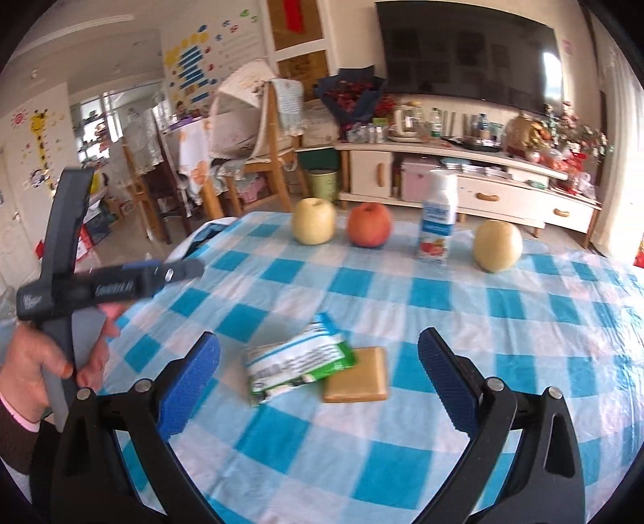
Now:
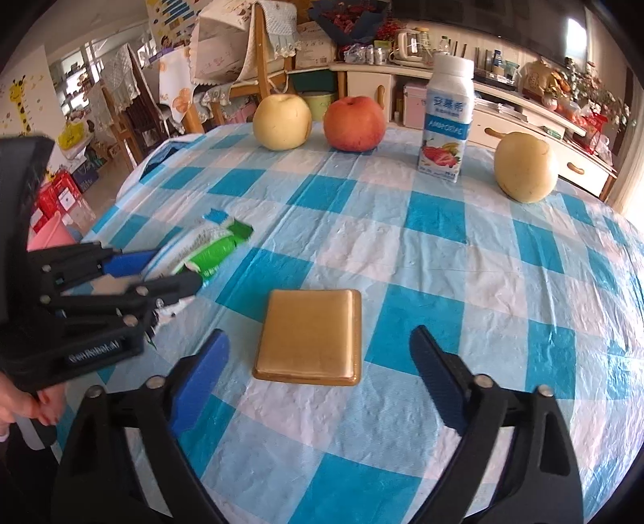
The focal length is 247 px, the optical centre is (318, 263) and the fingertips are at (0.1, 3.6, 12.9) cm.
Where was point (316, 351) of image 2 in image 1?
[361, 382]
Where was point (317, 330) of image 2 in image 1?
[360, 370]
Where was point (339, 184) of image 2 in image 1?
[363, 275]
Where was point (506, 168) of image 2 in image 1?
[481, 250]
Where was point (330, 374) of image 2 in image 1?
[372, 393]
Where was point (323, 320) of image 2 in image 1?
[363, 364]
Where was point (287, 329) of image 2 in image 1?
[343, 371]
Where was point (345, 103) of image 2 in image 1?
[363, 209]
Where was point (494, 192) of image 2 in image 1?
[473, 269]
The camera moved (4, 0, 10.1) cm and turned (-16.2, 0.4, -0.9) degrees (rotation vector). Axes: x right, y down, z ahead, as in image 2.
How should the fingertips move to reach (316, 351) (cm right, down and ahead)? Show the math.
Match in image 1: (361, 382)
Lens distortion: too large to triangulate
Estimated depth ≈ 12.9 cm
Right of the camera ≈ -0.1 cm
Down from the camera ≈ 4.8 cm
Offset = (right, down, depth) - fingertips = (-0.1, 4.8, 12.9) - (0.1, 3.6, 12.9) = (-0.2, 1.2, 0.0) cm
Between the fingers? maybe
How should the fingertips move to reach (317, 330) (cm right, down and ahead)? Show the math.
Match in image 1: (360, 370)
Lens distortion: too large to triangulate
Estimated depth ≈ 13.7 cm
Right of the camera = (x - centre x) × depth / focal length = (317 - 318) × 13.7 / 247 = -0.1 cm
Down from the camera = (y - centre y) × depth / focal length = (330 - 263) × 13.7 / 247 = 3.7 cm
Offset = (right, down, depth) - fingertips = (-0.1, 3.7, 13.7) - (0.1, 3.6, 12.9) = (-0.2, 0.1, 0.8) cm
Between the fingers? maybe
